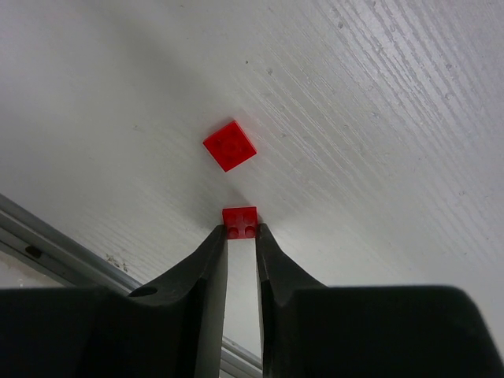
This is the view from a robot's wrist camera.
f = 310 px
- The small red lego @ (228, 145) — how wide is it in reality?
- 1.6 centimetres.
